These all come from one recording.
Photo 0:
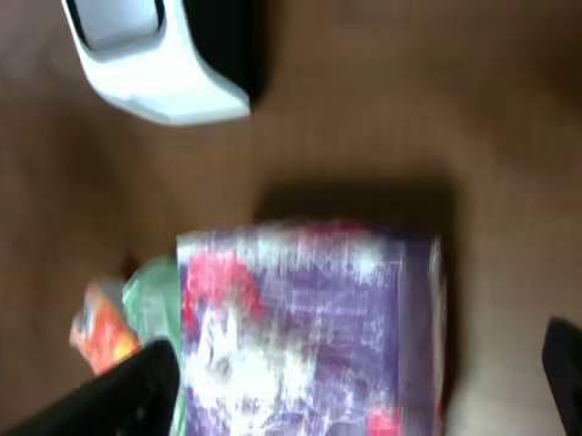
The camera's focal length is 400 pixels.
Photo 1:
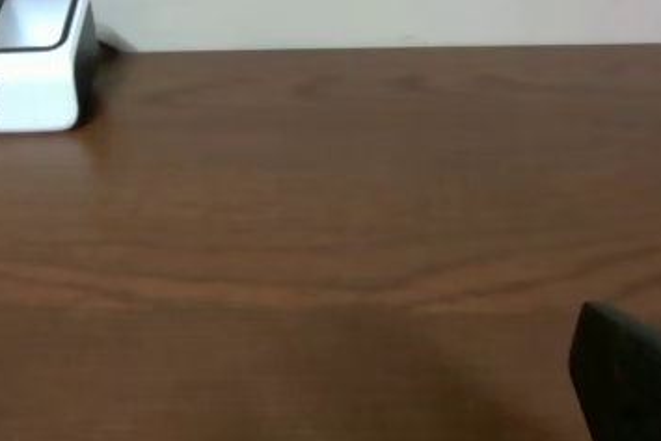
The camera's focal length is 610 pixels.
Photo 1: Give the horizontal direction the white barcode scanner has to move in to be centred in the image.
right
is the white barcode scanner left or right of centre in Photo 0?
left
